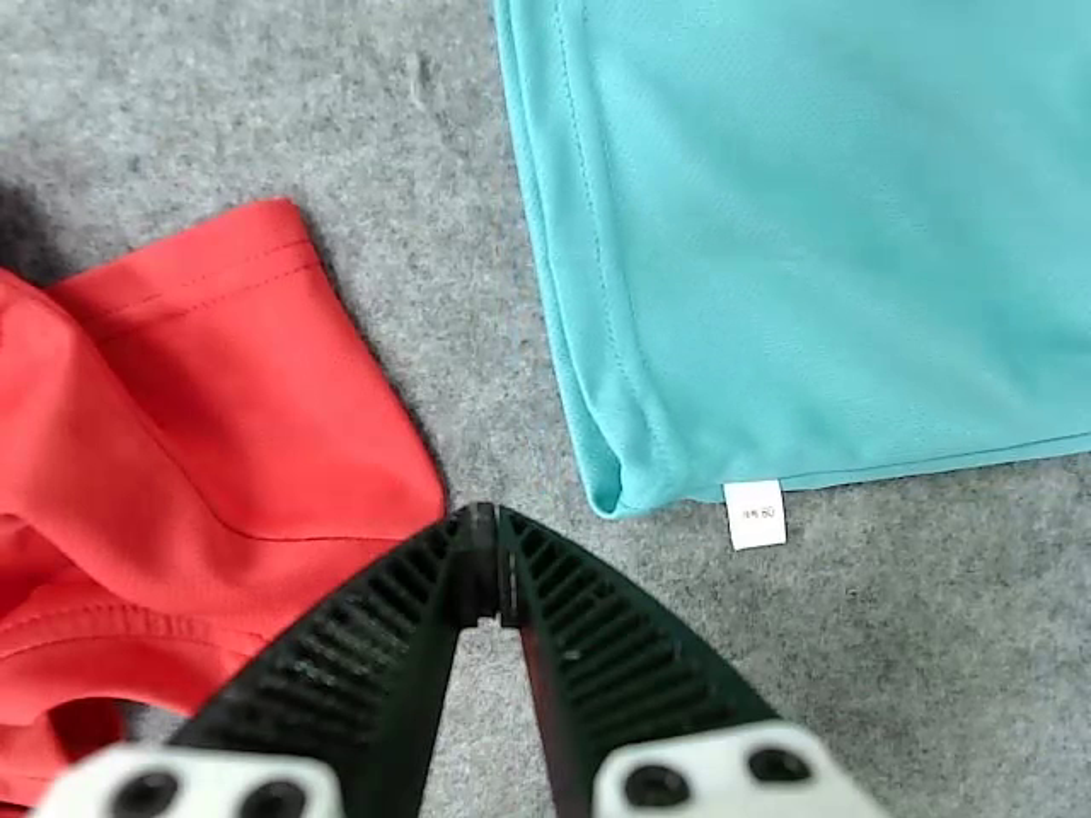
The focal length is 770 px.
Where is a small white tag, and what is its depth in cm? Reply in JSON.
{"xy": [754, 515], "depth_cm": 21.2}
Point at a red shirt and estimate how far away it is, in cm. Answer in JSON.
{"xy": [190, 409], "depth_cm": 20.4}
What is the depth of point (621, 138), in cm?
19.7
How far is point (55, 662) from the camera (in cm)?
17.8
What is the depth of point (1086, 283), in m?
0.203
